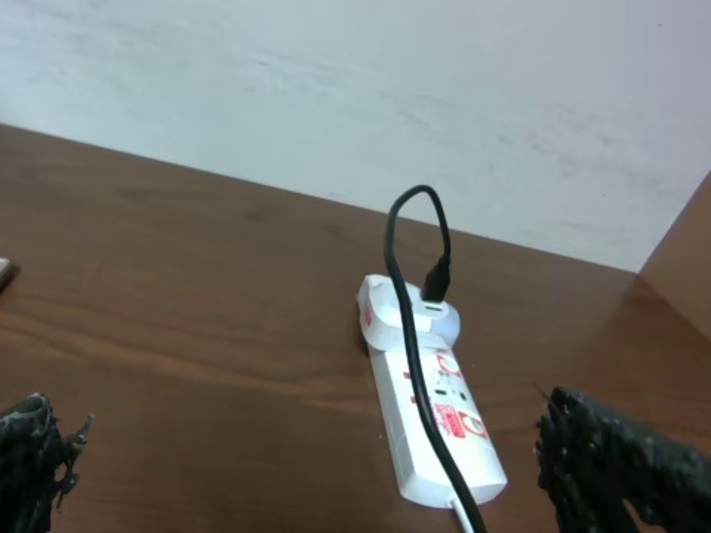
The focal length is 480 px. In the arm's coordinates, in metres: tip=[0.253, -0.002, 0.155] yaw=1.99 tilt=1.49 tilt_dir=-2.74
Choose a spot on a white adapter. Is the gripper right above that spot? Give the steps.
White adapter: at (427, 489)
Spot straight below the gripper: below the picture
Offset right in the picture ~ 0.112 m
Offset up in the picture ~ 0.107 m
Picture right, in the arm's axes = (cos(yaw), sin(yaw)) = (cos(1.99), sin(1.99)) = (-0.407, 0.913)
Picture up, in the arm's axes = (-sin(yaw), cos(yaw)) = (-0.913, -0.407)
Move = offset right * picture right + offset up * picture up = 0.112 * (-0.407, 0.913) + 0.107 * (-0.913, -0.407) = (-0.143, 0.059) m
New position = tip + move = (0.253, -0.002) + (-0.143, 0.059) = (0.110, 0.057) m
Length of the move = sqrt((-0.143)**2 + 0.059**2) = 0.155 m
Lined up (within 0.02 m)? 0.155 >= 0.02, so no
